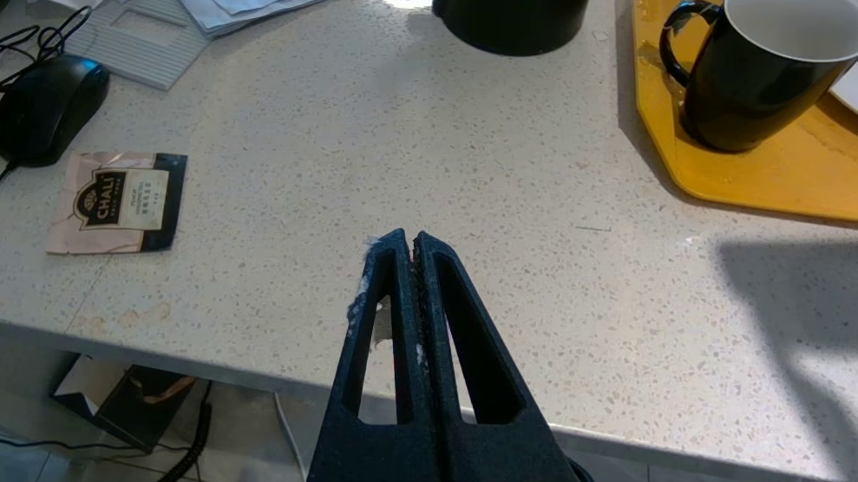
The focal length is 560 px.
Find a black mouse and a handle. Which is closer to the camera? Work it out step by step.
Black mouse: at (55, 96), depth: about 45.3 cm
Handle: at (702, 7), depth: about 39.9 cm
Comparison: 39.9 < 45.3
Closer to the camera: handle
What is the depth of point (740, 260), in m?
0.387
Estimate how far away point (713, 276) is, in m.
0.382
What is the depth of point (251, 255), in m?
0.401
